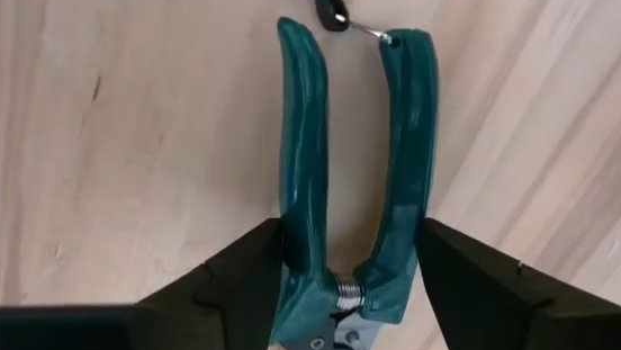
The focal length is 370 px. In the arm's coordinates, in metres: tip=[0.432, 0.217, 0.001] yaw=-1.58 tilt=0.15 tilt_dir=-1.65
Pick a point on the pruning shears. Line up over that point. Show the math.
Pruning shears: pixel (305, 171)
Spot straight below the gripper: (345, 221)
Error right in the picture ≈ -0.015 m
Error up in the picture ≈ 0.025 m
Picture right, in the arm's axes = (cos(yaw), sin(yaw)) = (cos(-1.58), sin(-1.58)) = (-0.009, -1.000)
Picture up, in the arm's axes = (-sin(yaw), cos(yaw)) = (1.000, -0.009)
Move = error right * picture right + error up * picture up = -0.015 * (-0.009, -1.000) + 0.025 * (1.000, -0.009) = (0.025, 0.015) m
Target = tip + move = (0.432, 0.217) + (0.025, 0.015) = (0.457, 0.232) m
Length of the move = sqrt(0.025^2 + 0.015^2) = 0.029 m
Lined up before moving (within 0.02 m)? 0.029 >= 0.02, so no
